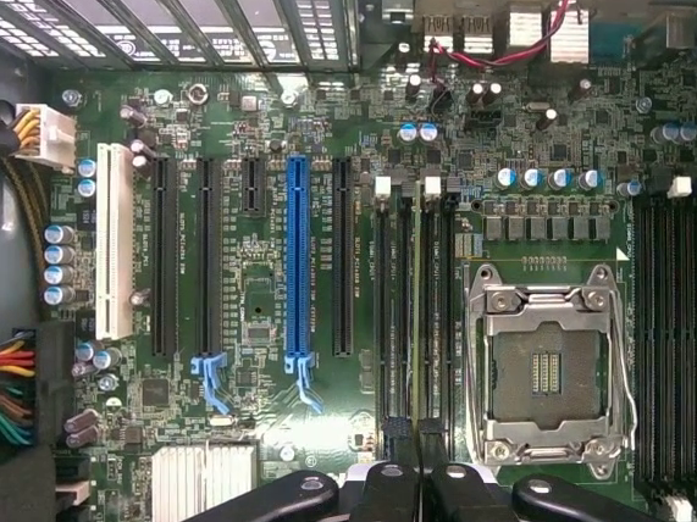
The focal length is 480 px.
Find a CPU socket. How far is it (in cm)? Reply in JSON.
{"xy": [546, 373], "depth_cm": 22.7}
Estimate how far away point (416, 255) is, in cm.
22.2
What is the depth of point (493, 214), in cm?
23.0
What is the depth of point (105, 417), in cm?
22.1
